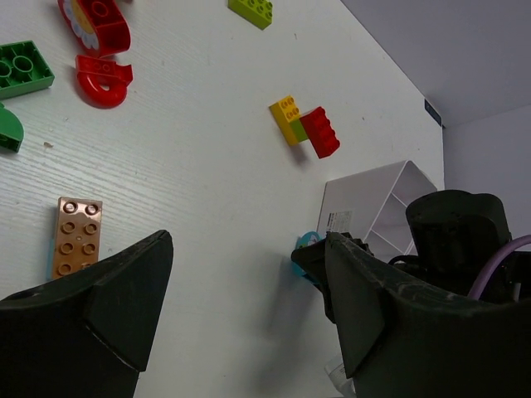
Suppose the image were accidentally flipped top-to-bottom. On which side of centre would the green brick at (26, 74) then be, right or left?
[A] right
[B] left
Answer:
B
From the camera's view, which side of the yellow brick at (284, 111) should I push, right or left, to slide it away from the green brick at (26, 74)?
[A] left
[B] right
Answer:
A
